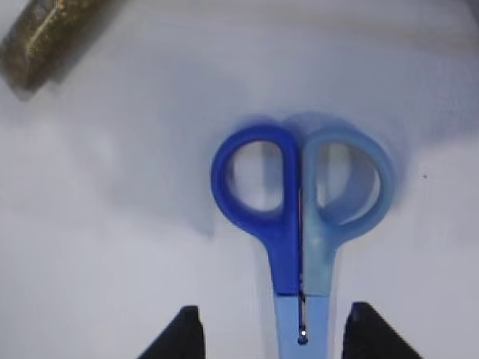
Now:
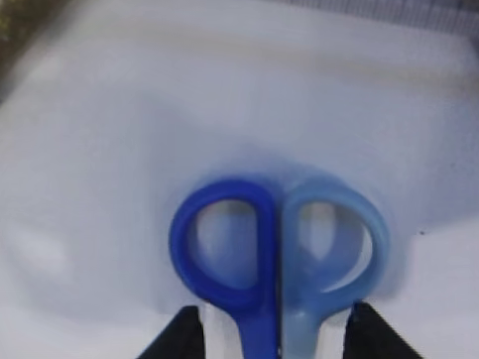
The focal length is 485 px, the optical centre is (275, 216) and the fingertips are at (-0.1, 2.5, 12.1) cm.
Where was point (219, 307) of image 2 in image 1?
[251, 234]
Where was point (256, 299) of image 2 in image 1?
[282, 226]
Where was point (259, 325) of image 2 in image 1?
[284, 249]
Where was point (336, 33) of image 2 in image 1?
out of view
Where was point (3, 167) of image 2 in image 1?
[77, 113]
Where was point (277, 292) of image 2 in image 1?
[299, 222]
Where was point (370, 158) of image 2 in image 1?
[380, 106]
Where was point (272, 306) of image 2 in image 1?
[295, 235]
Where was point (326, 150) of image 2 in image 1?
[343, 98]
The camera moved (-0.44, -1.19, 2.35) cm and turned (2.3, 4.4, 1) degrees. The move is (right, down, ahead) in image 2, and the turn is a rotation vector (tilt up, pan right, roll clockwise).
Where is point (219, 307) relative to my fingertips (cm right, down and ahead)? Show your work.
Match in image 1: (251, 234)
Lens distortion: small
With the camera's turn undone = (251, 234) rotated by (-2.3, -4.4, -1) degrees = (214, 254)
Disparity in y = 254 - 307 = -53 px
Pixels from centre = 254 - 216 = 38 px
Depth = (focal length · move down - pixels from centre · move ahead) / disparity = (485 · (-1.19) - 38 · 2.35) / (-53) = (-577.15 - 89.3) / (-53) = -666.45 / (-53) = 12.6 cm
Right of the camera = (x - centre x) · depth / focal length = (219 - 275) · 12.6 / 485 = -1.5 cm
Down from the camera = (y - centre y) · depth / focal length = (307 - 216) · 12.6 / 485 = 2.4 cm
From the fingertips = (right, down, depth) - fingertips = (-1.5, 2.4, 12.6) - (-0.1, 2.5, 12.1) = (-1.4, -0.1, 0.5) cm
Between the fingers? maybe
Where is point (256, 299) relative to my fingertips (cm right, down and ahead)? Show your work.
Match in image 1: (282, 226)
Lens distortion: small
With the camera's turn undone = (282, 226) rotated by (-2.3, -4.4, -1) degrees = (245, 246)
Disparity in y = 246 - 299 = -53 px
Pixels from centre = 246 - 216 = 30 px
Depth = (focal length · move down - pixels from centre · move ahead) / disparity = (485 · (-1.19) - 30 · 2.35) / (-53) = (-577.15 - 70.5) / (-53) = -647.65 / (-53) = 12.2 cm
Right of the camera = (x - centre x) · depth / focal length = (256 - 275) · 12.2 / 485 = -0.5 cm
Down from the camera = (y - centre y) · depth / focal length = (299 - 216) · 12.2 / 485 = 2.1 cm
From the fingertips = (right, down, depth) - fingertips = (-0.5, 2.1, 12.2) - (-0.1, 2.5, 12.1) = (-0.4, -0.4, 0.1) cm
Between the fingers? yes
